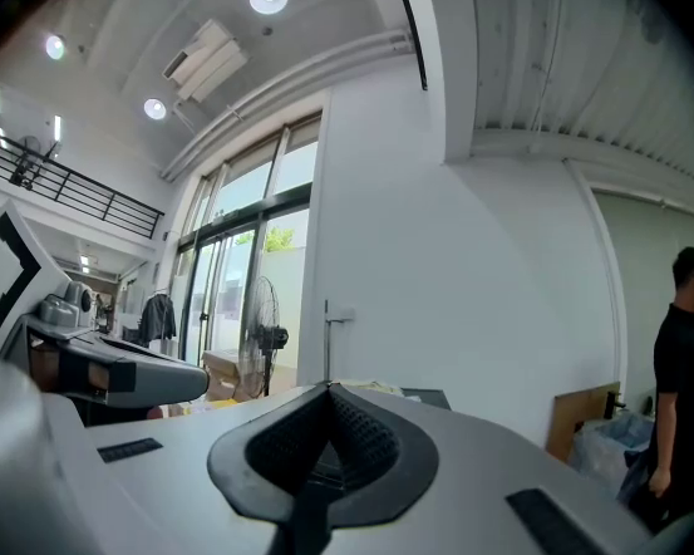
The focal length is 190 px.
From the lens, the surface at (424, 250) is about 4 feet away.
The scene depth at the surface at (236, 172) is 9 feet.
The camera is separated from the surface at (170, 347) by 7 feet.
